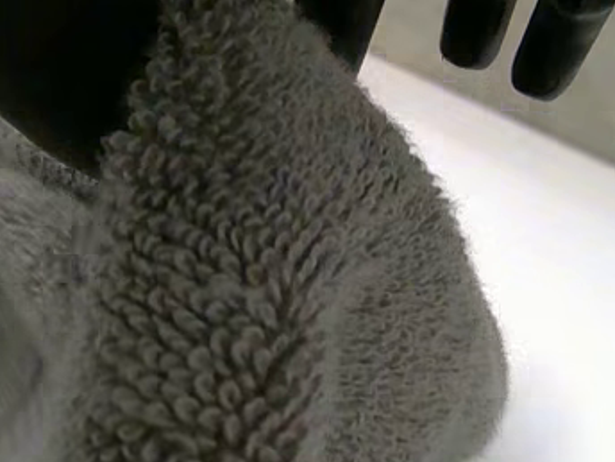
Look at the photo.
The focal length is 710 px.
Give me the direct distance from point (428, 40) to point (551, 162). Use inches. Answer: Estimated: 8.0 in.
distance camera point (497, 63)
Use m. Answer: I'd say 0.703 m.
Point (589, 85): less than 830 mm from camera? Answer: yes
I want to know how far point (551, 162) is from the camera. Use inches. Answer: I'd estimate 24.3 in.
